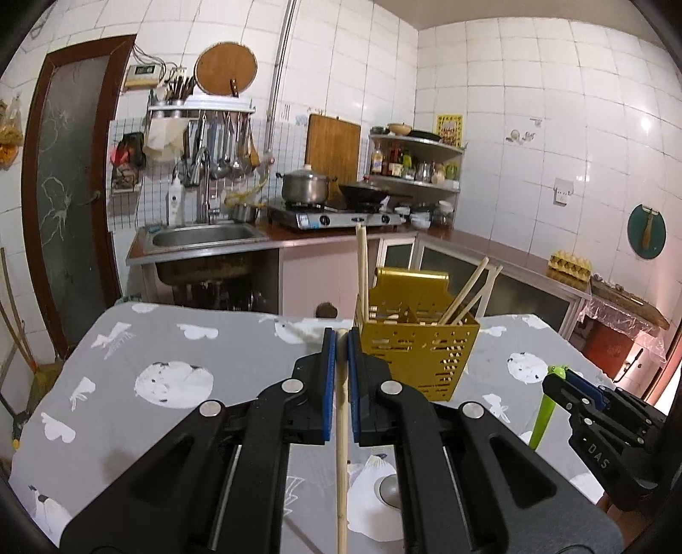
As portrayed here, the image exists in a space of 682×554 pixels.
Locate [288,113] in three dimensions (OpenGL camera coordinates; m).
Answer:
(-0.324, 0.980, -1.399)

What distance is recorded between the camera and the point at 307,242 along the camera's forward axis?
1.105 meters

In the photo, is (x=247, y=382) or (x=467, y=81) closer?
(x=247, y=382)

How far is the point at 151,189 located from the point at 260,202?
659mm

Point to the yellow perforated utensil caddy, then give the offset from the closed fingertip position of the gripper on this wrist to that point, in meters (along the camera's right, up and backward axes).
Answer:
[416, 354], offset (0.091, -0.065, -0.167)

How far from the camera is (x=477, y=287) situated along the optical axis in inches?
52.33

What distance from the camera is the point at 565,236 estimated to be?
49.67 inches

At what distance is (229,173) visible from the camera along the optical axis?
4.136ft

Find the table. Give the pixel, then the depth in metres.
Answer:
(179, 341), 0.369 metres

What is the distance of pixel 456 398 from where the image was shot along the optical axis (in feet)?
1.091

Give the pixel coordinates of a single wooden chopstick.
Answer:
(342,448)

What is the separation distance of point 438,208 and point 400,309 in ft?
5.791

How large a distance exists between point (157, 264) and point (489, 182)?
2.097 meters

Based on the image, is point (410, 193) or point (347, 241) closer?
point (347, 241)

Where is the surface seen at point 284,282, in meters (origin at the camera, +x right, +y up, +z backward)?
(-0.248, -0.047, -1.138)

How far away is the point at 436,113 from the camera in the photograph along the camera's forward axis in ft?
6.139

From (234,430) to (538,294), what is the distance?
1.451 metres

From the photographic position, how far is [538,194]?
137.3cm

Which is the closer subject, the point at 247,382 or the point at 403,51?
the point at 247,382

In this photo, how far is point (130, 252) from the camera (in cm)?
74.0
